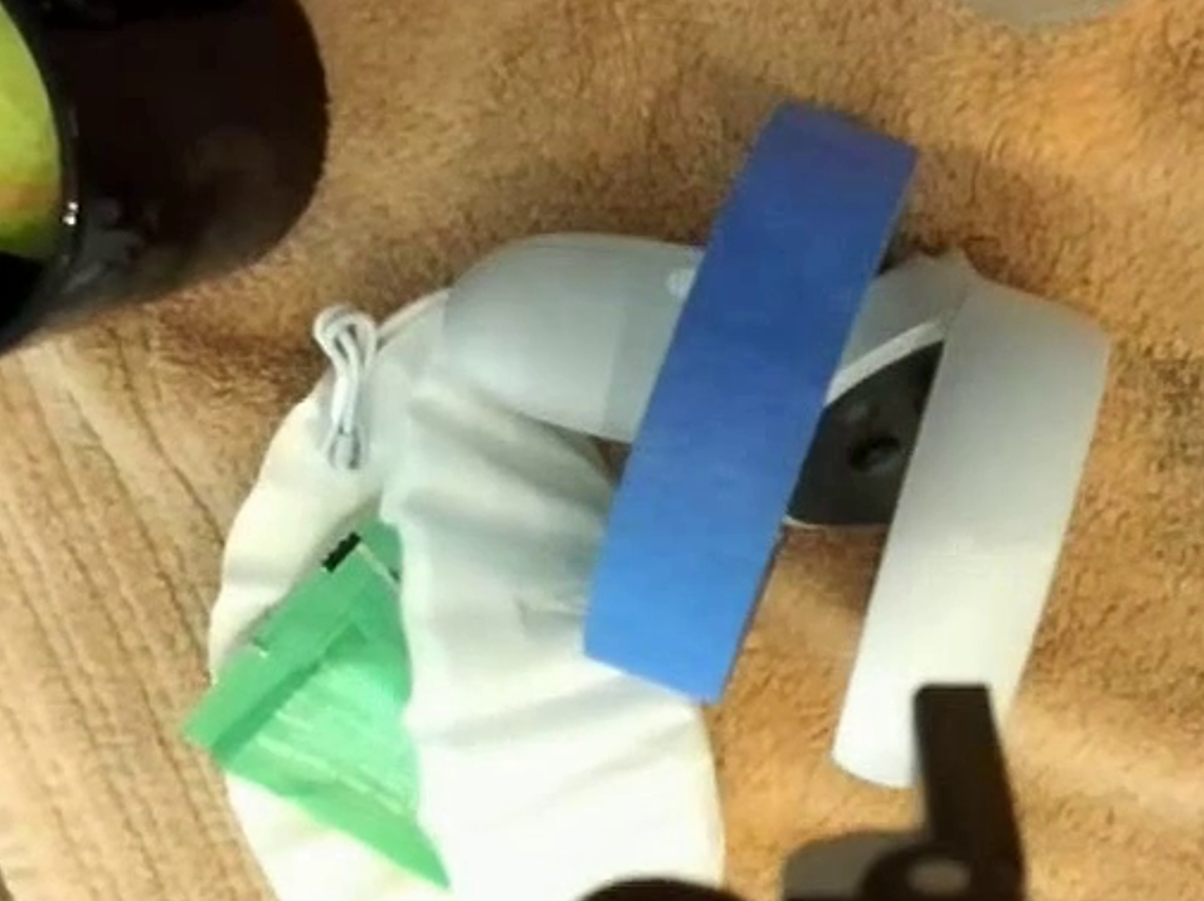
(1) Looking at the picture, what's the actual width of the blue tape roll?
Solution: 28 mm.
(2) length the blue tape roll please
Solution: 106 mm.
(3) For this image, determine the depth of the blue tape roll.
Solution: 297 mm.
